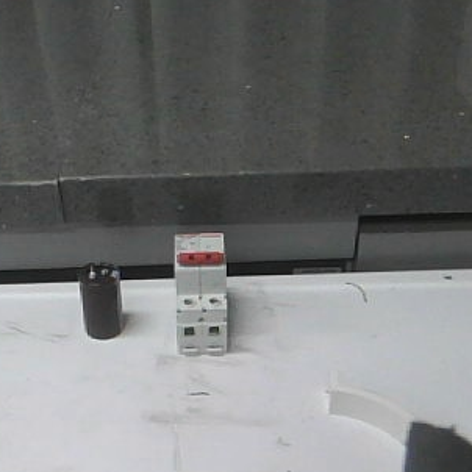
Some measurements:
The range from the camera to the cylinder is 0.54 metres.
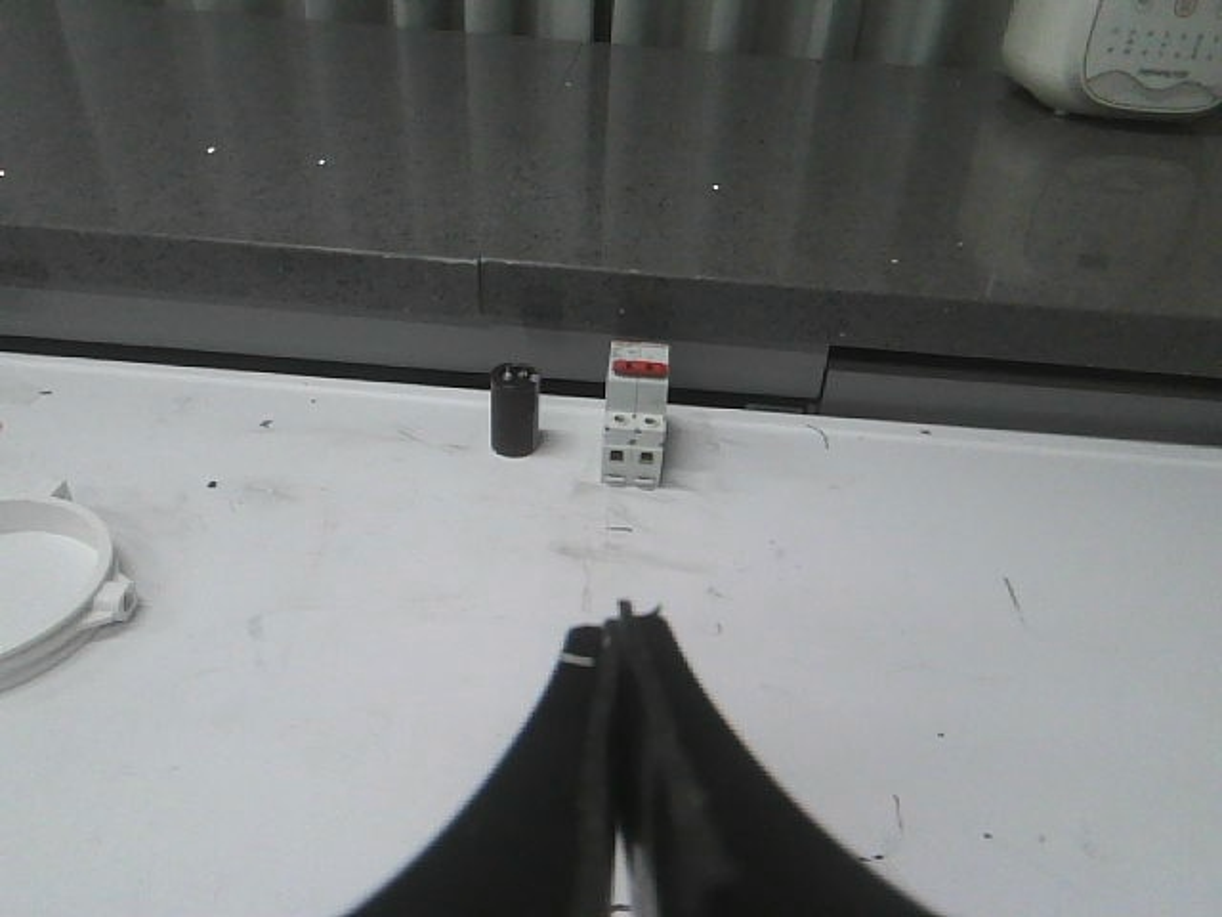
The range from the camera to the cylinder is 0.55 metres.
